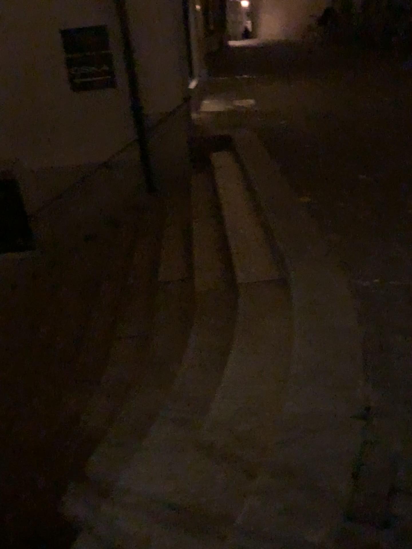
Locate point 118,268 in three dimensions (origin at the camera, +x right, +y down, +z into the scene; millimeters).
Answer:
(-923, -5, 4820)

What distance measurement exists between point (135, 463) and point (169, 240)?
111 inches

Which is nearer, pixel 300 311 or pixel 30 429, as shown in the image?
pixel 300 311

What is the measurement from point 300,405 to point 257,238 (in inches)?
76.7

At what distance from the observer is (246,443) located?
184 cm

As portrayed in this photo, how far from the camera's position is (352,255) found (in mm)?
2848

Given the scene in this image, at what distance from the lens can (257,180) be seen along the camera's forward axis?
4422 millimetres

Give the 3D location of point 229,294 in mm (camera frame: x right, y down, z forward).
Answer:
(175, 180, 3234)

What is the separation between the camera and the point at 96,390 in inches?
124

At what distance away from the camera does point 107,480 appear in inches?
82.8

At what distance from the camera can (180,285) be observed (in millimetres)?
3705

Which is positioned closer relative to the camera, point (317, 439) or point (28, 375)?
point (317, 439)

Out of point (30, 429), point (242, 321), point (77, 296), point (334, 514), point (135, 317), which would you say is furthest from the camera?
point (77, 296)

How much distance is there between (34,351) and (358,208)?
3232mm

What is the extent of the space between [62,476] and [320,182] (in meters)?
3.15

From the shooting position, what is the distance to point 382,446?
158 centimetres

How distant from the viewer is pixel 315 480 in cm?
149

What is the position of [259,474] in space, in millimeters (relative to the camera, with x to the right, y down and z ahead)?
(187, 705, 1558)

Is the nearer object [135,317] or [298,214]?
[298,214]

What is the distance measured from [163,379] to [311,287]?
104 centimetres

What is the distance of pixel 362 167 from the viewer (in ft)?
14.7

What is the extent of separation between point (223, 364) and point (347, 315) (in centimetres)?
73

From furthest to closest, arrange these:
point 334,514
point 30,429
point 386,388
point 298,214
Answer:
point 298,214
point 30,429
point 386,388
point 334,514
